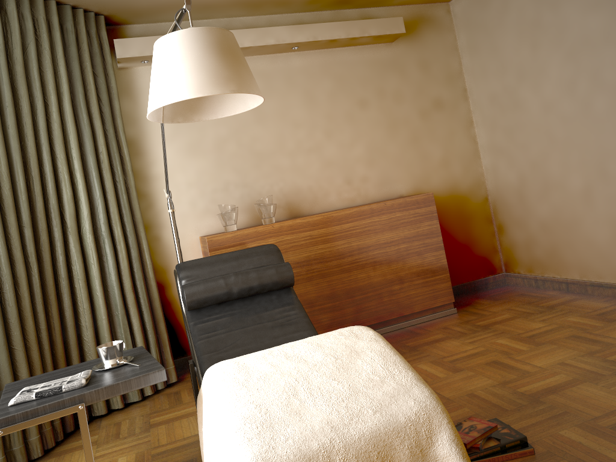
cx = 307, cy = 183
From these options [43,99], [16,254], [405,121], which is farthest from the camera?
[405,121]

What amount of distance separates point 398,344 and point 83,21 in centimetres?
286

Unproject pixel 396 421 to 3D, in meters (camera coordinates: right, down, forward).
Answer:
(0.24, 0.65, 1.45)

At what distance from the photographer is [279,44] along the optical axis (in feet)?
12.7

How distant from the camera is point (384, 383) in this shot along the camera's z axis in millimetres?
1573

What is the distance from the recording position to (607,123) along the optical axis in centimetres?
333

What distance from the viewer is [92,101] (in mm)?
3331

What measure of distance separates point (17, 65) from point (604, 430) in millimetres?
3215

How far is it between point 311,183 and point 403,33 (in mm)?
1393

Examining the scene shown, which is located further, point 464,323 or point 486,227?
point 486,227

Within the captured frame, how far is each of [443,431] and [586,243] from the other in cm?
270

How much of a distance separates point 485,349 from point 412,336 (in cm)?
60

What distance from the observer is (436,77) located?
14.8 feet

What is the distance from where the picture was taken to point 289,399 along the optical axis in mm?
1532

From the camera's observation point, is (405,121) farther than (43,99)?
Yes

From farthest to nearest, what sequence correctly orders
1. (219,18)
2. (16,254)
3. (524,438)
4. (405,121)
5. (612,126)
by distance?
(405,121)
(219,18)
(612,126)
(16,254)
(524,438)

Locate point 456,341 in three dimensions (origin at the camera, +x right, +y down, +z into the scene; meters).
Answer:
(0.90, 0.96, 3.21)

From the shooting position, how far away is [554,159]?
149 inches

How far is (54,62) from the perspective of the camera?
316 centimetres

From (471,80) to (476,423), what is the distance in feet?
10.5

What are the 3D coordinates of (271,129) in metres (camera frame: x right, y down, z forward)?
(-0.28, -0.41, 4.03)

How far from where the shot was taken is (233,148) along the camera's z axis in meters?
3.93

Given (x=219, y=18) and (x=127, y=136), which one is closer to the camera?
(x=127, y=136)
